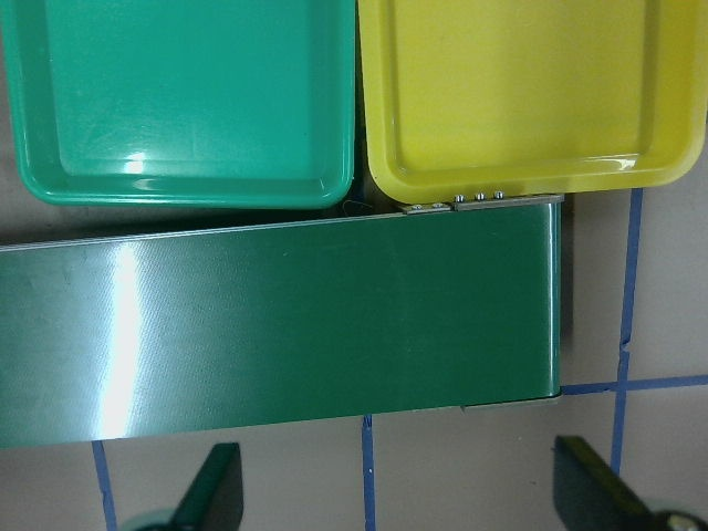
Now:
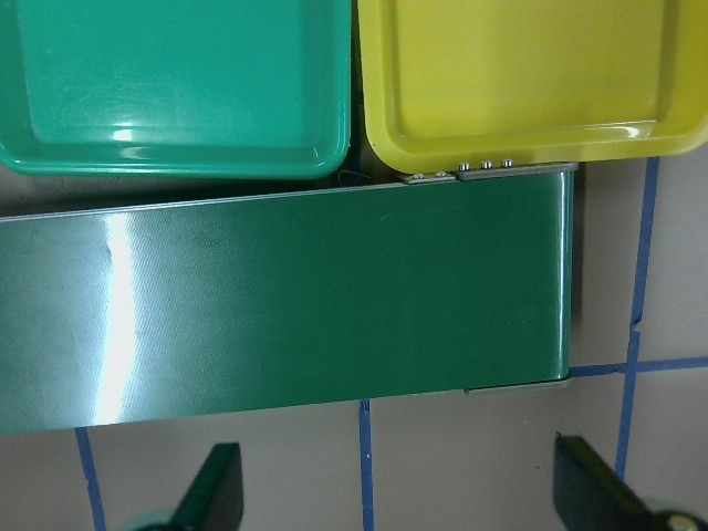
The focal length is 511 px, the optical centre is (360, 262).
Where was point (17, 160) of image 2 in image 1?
[45, 191]
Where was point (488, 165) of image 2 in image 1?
[481, 197]
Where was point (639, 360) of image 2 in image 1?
[629, 378]
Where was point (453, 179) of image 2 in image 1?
[448, 210]
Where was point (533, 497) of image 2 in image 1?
[530, 512]
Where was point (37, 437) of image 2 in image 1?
[55, 451]
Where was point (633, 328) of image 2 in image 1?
[622, 348]
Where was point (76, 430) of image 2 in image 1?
[93, 446]
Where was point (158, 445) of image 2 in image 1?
[170, 459]
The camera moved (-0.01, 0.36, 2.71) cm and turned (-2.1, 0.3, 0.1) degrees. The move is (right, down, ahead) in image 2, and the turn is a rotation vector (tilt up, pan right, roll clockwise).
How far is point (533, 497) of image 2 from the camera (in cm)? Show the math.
Match in image 1: (530, 512)
Lens distortion: small
Without the rotation = (530, 512) rotated by (2.1, -0.3, -0.1) degrees = (525, 488)
Parallax in y = 488 − 497 = -9 px, too small to triangulate
Depth ≈ 48.1 cm
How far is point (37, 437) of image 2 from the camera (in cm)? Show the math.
Match in image 1: (55, 451)
Lens distortion: small
Without the rotation = (55, 451) rotated by (2.1, -0.3, -0.1) degrees = (56, 431)
Parallax in x = 56 − 37 = 19 px
Pixels from centre = 56 − 360 = -304 px
Depth = (focal length × move right − pixels from centre × move ahead) / parallax = (511 × (-0.01) − (-304) × 2.71) / 19 = (-5.11 − (-823.84)) / 19 = 818.73 / 19 = 43.1 cm
